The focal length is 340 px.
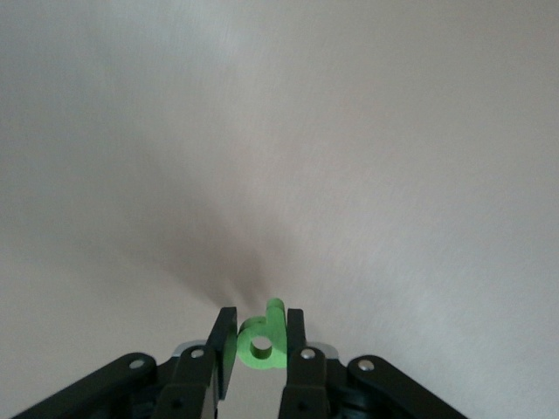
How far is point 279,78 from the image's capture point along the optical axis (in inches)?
6.92

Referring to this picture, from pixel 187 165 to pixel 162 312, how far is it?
0.08 metres

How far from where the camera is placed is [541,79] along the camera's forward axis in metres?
0.18

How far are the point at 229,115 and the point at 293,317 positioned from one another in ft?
0.35

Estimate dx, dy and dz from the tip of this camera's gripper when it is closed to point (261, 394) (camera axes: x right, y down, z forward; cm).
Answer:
(-0.2, 4.4, 3.3)

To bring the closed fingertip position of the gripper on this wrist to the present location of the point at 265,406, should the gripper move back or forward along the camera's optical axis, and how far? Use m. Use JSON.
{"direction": "forward", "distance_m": 0.034}

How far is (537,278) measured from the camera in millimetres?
197

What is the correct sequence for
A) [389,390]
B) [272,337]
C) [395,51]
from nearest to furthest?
[389,390], [272,337], [395,51]

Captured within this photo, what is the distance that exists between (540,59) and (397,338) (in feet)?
0.56

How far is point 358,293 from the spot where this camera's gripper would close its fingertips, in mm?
63

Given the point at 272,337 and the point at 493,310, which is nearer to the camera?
the point at 272,337

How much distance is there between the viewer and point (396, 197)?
0.19 meters

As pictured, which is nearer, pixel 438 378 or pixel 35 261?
pixel 35 261

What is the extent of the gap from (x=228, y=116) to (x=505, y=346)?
209 mm

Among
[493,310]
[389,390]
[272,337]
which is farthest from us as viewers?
[493,310]

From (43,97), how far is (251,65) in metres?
0.11

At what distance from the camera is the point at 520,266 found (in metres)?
0.20

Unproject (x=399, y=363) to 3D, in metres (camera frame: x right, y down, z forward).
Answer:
(0.069, 0.089, 0.199)

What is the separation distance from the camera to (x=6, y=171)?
175mm

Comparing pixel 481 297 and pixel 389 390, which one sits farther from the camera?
pixel 481 297

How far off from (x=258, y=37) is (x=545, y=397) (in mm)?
269

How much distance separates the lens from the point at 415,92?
180mm

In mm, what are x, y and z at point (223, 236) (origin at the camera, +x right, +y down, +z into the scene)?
(-32, 12, 185)

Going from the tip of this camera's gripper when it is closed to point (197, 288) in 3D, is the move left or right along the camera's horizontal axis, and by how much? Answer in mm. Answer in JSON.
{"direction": "left", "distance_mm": 36}

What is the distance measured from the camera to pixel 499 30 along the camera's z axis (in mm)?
178

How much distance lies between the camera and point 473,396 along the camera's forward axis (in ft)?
0.67

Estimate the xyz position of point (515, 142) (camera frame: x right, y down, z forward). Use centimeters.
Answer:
(12.9, -3.9, 18.6)
